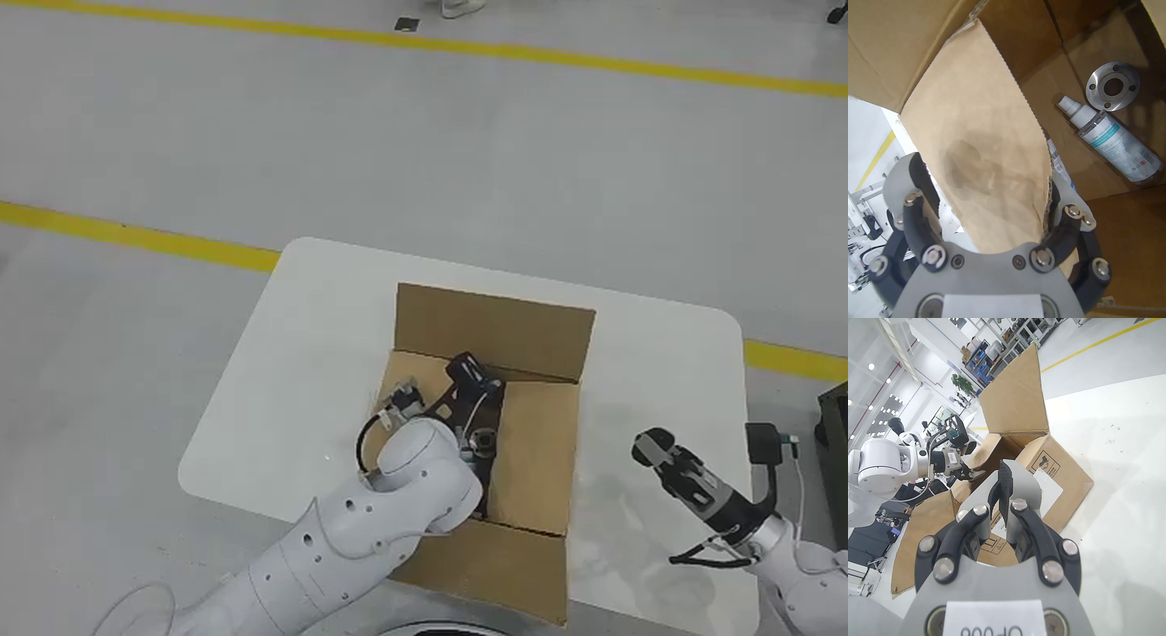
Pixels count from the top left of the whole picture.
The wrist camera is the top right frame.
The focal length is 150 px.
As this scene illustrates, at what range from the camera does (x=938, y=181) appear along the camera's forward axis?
5.92 inches

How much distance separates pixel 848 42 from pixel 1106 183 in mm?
320

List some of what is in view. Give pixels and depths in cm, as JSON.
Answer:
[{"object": "brown paper bag", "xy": [970, 105], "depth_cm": 9.9}, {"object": "round metal flange", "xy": [1112, 86], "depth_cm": 18.0}, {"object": "spray bottle", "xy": [1116, 144], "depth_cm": 17.6}]

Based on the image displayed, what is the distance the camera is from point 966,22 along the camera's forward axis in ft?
0.264

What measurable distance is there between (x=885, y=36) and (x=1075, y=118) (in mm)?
203

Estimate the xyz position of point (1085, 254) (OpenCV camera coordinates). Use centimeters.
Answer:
(4.0, 4.9, 7.5)

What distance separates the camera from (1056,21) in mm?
129

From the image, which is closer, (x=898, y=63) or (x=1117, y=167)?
(x=898, y=63)

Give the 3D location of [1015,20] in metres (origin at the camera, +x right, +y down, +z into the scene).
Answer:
(0.007, -0.101, 0.102)

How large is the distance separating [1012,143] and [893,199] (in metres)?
0.081

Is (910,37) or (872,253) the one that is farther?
(872,253)

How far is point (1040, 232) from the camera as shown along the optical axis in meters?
0.103

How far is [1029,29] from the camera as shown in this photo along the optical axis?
0.120 meters

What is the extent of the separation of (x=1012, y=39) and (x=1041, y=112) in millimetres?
124

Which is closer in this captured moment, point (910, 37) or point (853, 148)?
point (910, 37)

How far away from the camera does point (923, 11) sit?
0.241 ft

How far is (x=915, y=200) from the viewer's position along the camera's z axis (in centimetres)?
7.8

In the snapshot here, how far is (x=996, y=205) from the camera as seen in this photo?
11.9 cm
